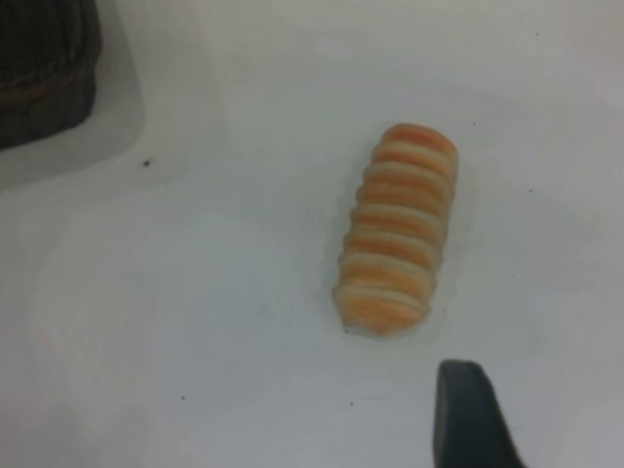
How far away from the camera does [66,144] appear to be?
484 mm

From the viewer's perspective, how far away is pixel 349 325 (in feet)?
1.35

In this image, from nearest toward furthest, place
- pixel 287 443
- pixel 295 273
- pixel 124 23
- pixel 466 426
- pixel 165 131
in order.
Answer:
1. pixel 466 426
2. pixel 287 443
3. pixel 295 273
4. pixel 165 131
5. pixel 124 23

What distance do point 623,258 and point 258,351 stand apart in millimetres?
250

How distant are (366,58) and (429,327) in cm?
21.6

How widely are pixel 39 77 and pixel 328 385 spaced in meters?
0.28

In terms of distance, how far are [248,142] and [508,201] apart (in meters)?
0.19

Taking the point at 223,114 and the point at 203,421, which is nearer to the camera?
the point at 203,421

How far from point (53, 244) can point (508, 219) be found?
12.36 inches

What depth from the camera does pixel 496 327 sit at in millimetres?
422

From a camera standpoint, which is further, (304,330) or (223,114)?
(223,114)

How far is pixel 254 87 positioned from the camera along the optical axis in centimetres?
50.0

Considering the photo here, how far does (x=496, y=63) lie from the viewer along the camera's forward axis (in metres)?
0.50

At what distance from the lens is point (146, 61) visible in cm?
51.1

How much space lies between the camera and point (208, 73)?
506mm

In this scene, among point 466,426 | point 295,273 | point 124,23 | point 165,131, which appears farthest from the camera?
point 124,23

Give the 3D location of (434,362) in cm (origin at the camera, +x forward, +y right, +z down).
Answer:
(41.5, 7.8, 8.2)

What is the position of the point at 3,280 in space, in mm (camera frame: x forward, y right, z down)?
(444, -207, 32)

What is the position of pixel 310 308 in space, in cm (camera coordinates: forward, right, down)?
(43.1, -0.1, 4.9)

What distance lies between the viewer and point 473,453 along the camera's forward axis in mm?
91

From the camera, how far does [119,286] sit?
44.0 cm

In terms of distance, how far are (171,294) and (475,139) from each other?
0.796ft

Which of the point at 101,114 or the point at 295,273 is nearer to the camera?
the point at 295,273
